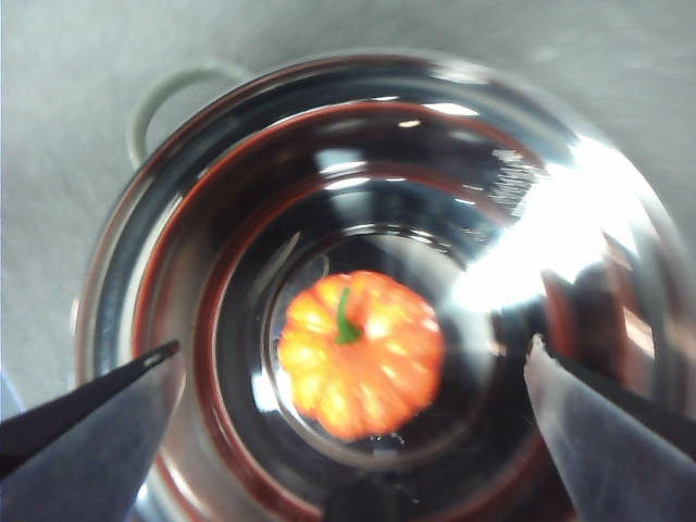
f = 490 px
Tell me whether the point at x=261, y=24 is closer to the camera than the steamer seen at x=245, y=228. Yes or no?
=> no
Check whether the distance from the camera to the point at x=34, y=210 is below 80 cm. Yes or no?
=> yes
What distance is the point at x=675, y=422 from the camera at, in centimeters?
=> Around 7.4 cm.
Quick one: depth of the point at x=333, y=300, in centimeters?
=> About 23.8 cm from the camera.
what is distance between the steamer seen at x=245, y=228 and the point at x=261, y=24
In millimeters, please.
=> Around 202 mm.
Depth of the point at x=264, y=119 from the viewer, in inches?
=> Close to 8.5 in.
